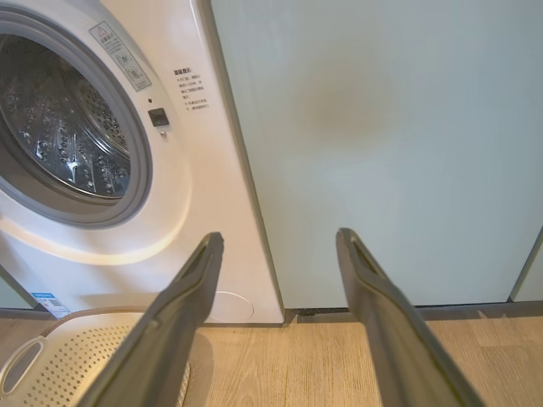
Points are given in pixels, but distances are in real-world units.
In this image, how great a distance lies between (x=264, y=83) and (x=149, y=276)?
42.9cm

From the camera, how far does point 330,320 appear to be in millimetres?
600

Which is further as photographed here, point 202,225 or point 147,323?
point 202,225

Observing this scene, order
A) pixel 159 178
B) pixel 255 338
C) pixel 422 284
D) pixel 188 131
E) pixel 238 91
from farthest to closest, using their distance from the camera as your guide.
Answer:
pixel 255 338 > pixel 422 284 > pixel 159 178 > pixel 188 131 > pixel 238 91

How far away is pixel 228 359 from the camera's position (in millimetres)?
573

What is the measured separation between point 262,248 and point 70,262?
1.289ft

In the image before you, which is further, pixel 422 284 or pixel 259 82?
pixel 422 284

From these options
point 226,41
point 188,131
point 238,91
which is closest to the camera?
point 226,41

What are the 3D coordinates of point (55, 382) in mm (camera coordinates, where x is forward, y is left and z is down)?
(525, 423, 350)

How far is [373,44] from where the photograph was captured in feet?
0.899

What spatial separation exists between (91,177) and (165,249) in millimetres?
198

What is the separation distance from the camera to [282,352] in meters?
0.562

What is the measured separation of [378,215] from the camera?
0.393 metres

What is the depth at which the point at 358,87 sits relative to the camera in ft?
0.981

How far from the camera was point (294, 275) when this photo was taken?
48.9 cm

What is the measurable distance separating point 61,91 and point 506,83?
1.997 feet

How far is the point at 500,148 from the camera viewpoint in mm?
317

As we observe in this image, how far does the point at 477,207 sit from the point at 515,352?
33.9cm

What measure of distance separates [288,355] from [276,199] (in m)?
0.353

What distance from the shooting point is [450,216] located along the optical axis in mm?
380

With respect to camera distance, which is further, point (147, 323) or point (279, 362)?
point (279, 362)

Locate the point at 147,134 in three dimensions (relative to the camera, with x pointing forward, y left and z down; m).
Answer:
(0.387, 0.172, -0.096)

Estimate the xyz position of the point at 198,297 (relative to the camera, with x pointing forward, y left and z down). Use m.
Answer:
(0.081, 0.021, 0.028)
